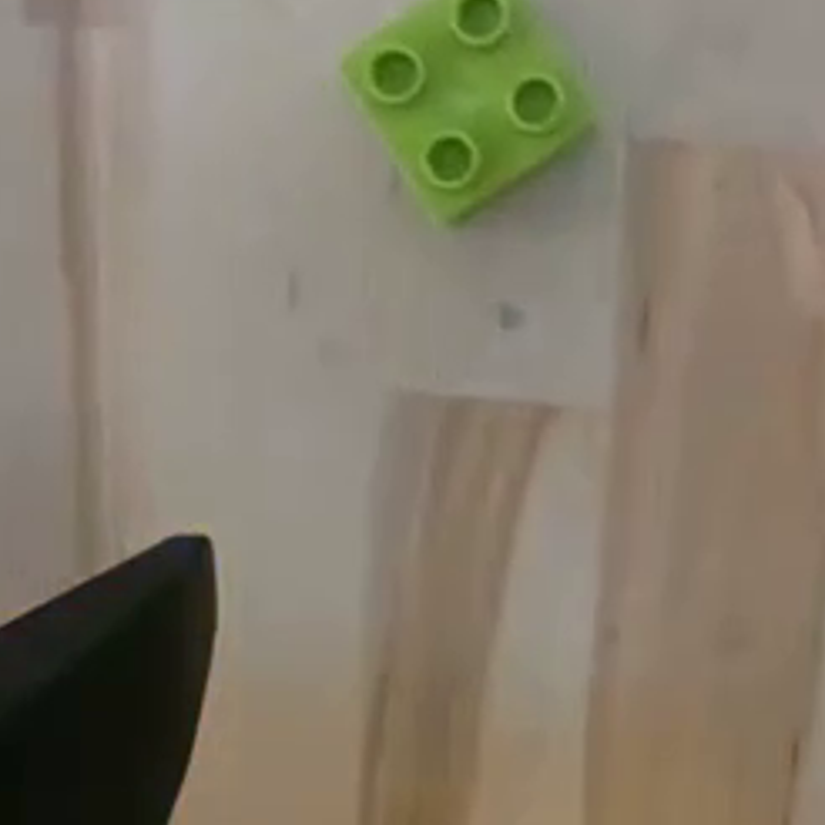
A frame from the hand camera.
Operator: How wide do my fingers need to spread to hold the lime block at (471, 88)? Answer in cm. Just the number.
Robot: 3.1
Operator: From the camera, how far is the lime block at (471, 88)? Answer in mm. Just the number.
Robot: 173
